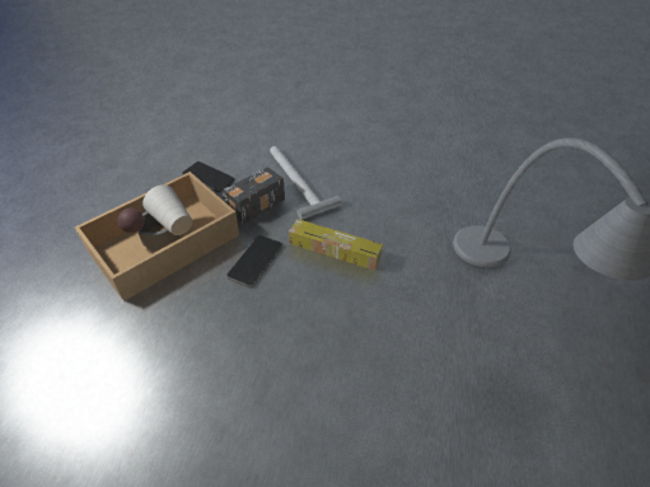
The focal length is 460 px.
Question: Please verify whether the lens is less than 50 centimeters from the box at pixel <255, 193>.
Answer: no

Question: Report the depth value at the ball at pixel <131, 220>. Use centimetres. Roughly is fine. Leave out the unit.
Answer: 98

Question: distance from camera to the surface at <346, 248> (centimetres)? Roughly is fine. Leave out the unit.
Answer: 101

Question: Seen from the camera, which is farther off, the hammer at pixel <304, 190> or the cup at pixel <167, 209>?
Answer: hammer

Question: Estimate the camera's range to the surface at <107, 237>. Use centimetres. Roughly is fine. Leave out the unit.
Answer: 106

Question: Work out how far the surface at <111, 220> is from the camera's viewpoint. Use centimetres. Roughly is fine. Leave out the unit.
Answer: 105

